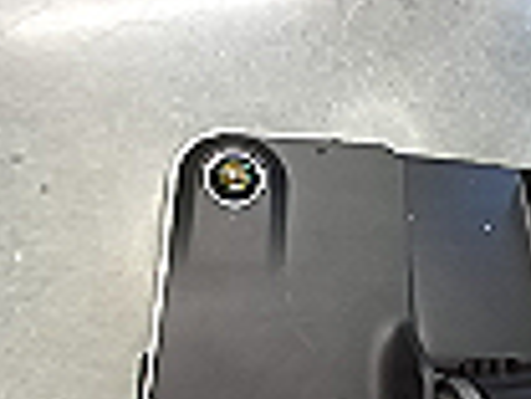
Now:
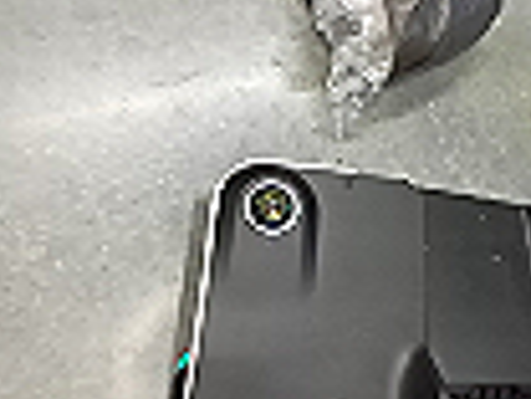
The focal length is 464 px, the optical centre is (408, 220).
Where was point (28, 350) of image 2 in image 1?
[10, 344]
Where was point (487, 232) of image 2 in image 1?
[477, 197]
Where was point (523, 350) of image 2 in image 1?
[520, 320]
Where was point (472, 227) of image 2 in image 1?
[460, 192]
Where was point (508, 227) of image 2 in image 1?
[500, 191]
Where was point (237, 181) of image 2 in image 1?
[196, 152]
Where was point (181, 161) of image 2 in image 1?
[156, 142]
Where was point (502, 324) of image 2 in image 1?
[497, 294]
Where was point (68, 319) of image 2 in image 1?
[50, 311]
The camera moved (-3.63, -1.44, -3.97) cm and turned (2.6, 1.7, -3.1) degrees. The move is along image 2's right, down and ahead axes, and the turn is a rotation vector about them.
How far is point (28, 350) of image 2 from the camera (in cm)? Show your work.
In image 1: (10, 344)
Lens distortion: small
Without the rotation = (10, 344) rotated by (-2.6, -1.7, 3.1) degrees = (-27, 347)
Shift in x = -27 - 28 = -55 px
Pixels from centre = -27 - 408 = -435 px
Depth = (focal length * move right - pixels from centre * move ahead) / shift = (464 * (-3.63) - (-435) * (-3.97)) / (-55) = (-1684.32 - 1726.95) / (-55) = -3411.27 / (-55) = 62.0 cm
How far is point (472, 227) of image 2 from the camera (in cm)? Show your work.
In image 1: (460, 192)
Lens distortion: small
Without the rotation = (460, 192) rotated by (-2.6, -1.7, 3.1) degrees = (447, 216)
Shift in x = 447 - 472 = -25 px
Pixels from centre = 447 - 408 = 39 px
Depth = (focal length * move right - pixels from centre * move ahead) / shift = (464 * (-3.63) - 39 * (-3.97)) / (-25) = (-1684.32 - (-154.83)) / (-25) = -1529.49 / (-25) = 61.2 cm
